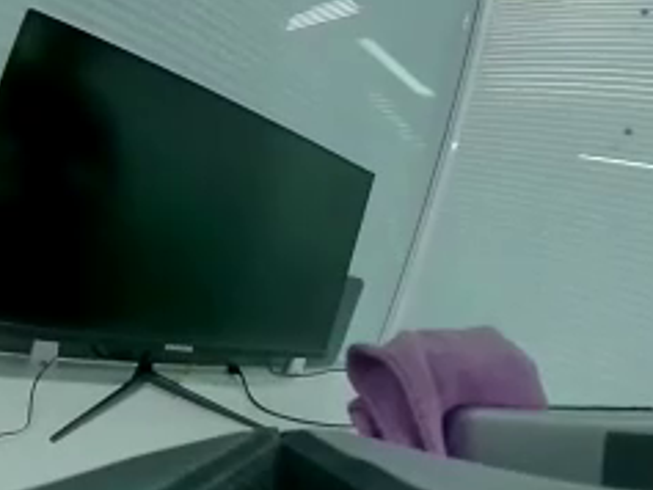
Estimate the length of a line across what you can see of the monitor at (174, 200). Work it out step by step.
Actual size: about 37.9 cm
Opposite edges: (126, 358), (208, 89)
Size in pixels = sqrt((208 - 126)^2 + (358 - 89)^2) = 281 px
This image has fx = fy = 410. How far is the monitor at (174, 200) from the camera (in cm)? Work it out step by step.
Distance = focal length * actual size / size in pixels = 410 * 37.9 / 281 = 55.3 cm
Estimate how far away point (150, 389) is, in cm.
63.9
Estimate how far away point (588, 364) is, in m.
0.822
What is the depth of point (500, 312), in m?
1.012
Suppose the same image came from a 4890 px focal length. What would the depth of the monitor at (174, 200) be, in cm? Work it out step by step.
Distance = focal length * actual size / size in pixels = 4890 * 37.9 / 281 = 659.5 cm
